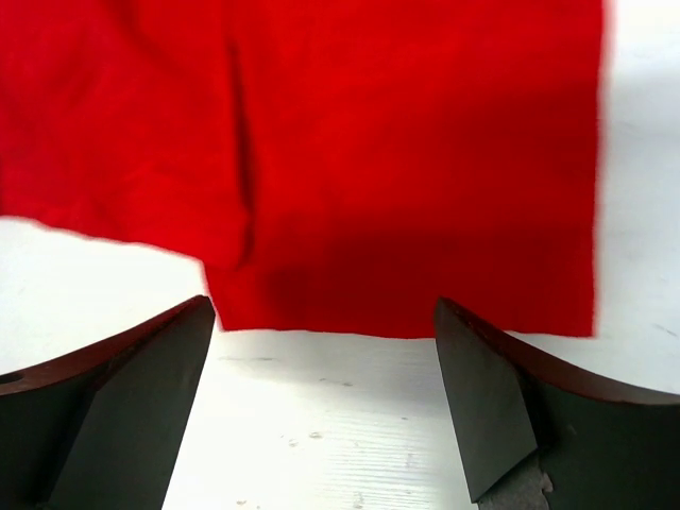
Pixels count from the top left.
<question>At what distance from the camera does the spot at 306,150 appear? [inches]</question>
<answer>6 in</answer>
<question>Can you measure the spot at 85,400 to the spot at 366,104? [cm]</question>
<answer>12 cm</answer>
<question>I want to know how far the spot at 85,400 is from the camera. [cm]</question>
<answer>8 cm</answer>
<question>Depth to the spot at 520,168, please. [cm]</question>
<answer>14 cm</answer>
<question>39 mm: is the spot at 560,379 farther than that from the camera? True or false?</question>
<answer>true</answer>
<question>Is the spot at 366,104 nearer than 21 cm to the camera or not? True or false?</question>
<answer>true</answer>
